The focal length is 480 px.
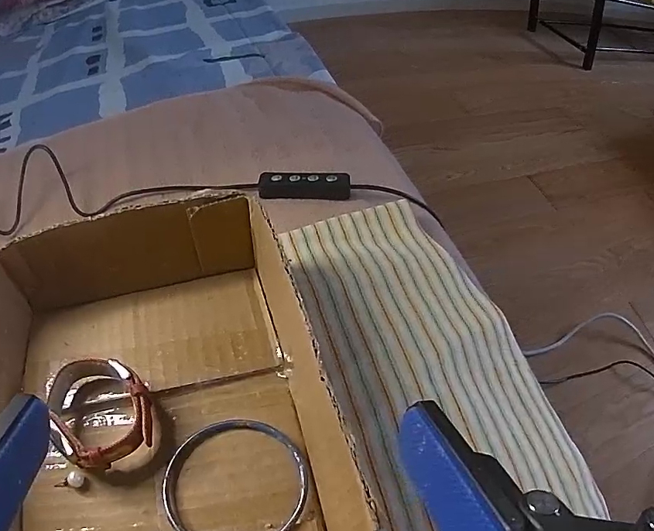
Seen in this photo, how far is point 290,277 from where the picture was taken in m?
0.219

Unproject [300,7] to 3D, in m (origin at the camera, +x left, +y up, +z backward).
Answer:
(0.052, 0.878, -1.462)

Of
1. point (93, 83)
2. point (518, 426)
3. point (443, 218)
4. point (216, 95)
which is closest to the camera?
point (518, 426)

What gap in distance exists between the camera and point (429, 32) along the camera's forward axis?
1437mm

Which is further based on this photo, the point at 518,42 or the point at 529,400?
the point at 518,42

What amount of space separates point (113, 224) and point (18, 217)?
0.176m

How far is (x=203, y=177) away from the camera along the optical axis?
377 millimetres

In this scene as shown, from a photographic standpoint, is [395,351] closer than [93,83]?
Yes

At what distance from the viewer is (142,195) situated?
363 millimetres

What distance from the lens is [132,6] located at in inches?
31.57

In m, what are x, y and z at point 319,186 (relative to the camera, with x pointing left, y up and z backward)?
(0.005, 0.058, -0.355)

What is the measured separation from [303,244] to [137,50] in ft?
1.646

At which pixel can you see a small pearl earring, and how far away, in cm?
(75, 481), 20.1 cm

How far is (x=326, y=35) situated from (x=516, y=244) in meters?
0.982

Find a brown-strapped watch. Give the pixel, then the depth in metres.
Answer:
(107, 421), 0.226 metres

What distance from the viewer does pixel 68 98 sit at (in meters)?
0.522

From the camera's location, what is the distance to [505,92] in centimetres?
116.3

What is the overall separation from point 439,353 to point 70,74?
63.0cm

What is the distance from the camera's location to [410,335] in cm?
27.6

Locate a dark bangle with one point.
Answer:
(234, 490)
